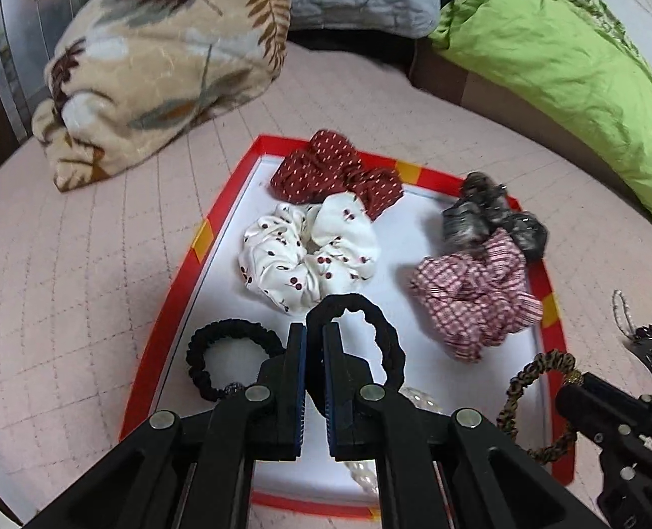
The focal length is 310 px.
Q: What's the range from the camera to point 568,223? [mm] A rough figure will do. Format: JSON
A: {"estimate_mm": 314}
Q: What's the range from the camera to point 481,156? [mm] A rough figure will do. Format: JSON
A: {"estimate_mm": 361}
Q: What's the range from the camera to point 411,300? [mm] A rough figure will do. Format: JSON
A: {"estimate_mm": 204}
